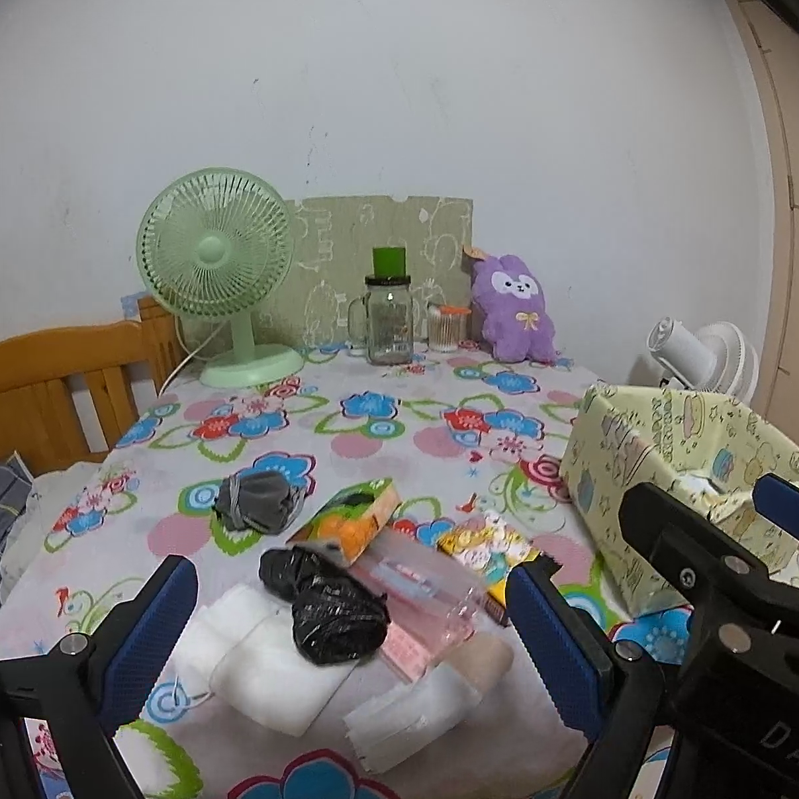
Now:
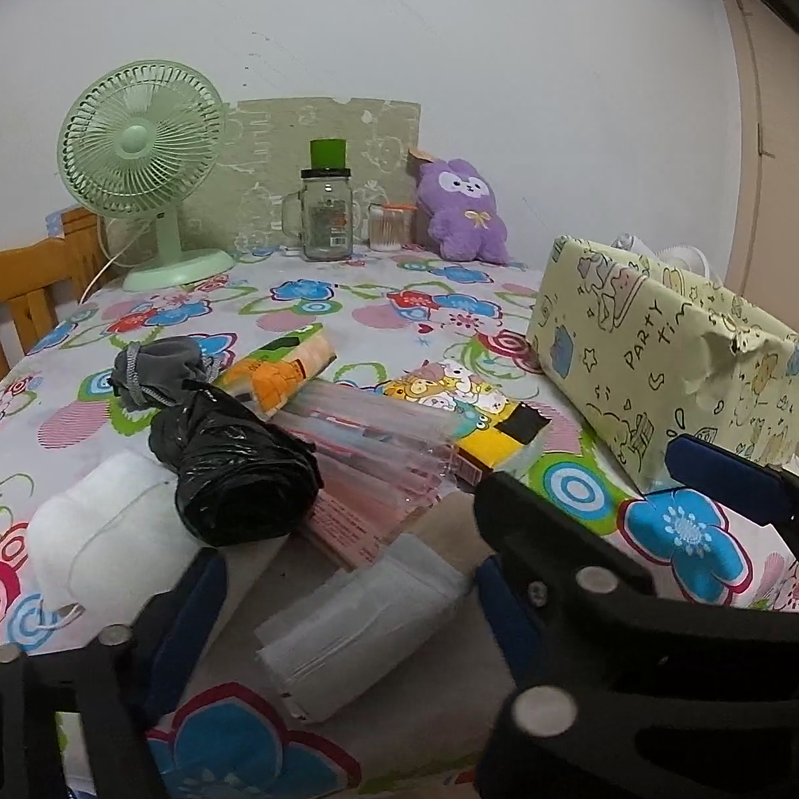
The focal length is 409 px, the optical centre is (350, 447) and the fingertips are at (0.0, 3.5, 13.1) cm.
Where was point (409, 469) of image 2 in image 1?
[451, 614]
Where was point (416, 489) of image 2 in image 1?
[455, 626]
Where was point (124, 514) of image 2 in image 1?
[249, 637]
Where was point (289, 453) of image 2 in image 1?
[370, 607]
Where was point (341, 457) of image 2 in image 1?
[404, 602]
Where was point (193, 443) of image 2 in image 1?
[303, 595]
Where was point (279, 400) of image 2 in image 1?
[359, 550]
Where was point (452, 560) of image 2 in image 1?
[474, 683]
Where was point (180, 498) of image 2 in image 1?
[297, 637]
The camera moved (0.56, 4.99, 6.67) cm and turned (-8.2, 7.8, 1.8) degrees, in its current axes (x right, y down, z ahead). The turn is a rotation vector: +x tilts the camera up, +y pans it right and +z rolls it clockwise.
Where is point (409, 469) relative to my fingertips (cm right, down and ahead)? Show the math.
In image 1: (451, 614)
Lens distortion: too large to triangulate
Depth by eye ≈ 15.0 cm
Right of the camera = (x − centre x) × depth ÷ focal length = (409 − 350) × 15.0 ÷ 409 = 2.2 cm
Down from the camera = (y − centre y) × depth ÷ focal length = (469 − 447) × 15.0 ÷ 409 = 0.8 cm
Offset = (right, down, depth) − fingertips = (2.2, 0.8, 15.0) − (0.0, 3.5, 13.1) = (2.2, -2.7, 1.9) cm
Is that point where the fingertips would close? no
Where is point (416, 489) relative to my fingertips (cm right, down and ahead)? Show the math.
In image 1: (455, 626)
Lens distortion: too large to triangulate
Depth by eye ≈ 15.4 cm
Right of the camera = (x − centre x) × depth ÷ focal length = (416 − 350) × 15.4 ÷ 409 = 2.5 cm
Down from the camera = (y − centre y) × depth ÷ focal length = (489 − 447) × 15.4 ÷ 409 = 1.6 cm
Offset = (right, down, depth) − fingertips = (2.5, 1.6, 15.4) − (0.0, 3.5, 13.1) = (2.5, -1.9, 2.3) cm
Is that point where the fingertips would close? no
